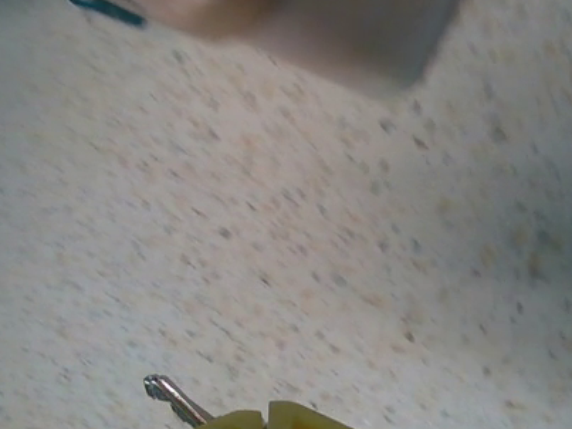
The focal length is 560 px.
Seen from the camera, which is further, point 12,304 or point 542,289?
point 12,304

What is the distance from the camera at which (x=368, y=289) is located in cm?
16.6

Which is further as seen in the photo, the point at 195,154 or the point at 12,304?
the point at 12,304

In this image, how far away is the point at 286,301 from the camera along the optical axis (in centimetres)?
18.3

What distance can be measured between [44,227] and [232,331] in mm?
135

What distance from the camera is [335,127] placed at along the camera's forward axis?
0.574ft

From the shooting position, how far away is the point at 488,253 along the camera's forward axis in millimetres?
145

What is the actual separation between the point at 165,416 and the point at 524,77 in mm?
174

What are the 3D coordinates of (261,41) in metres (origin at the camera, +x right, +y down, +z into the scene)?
(-0.005, -0.034, 0.110)

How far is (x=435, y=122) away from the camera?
15.6cm

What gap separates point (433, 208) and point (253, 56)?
0.09 metres

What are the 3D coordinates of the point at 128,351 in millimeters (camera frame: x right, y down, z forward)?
(-67, 58, 232)

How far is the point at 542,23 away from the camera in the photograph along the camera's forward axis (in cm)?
14.1

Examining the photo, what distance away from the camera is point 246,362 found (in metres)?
0.19

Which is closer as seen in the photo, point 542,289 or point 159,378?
point 542,289

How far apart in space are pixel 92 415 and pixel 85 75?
0.516 ft

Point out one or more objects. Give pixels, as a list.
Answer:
- key (175,398)

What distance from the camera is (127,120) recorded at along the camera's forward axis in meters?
0.24
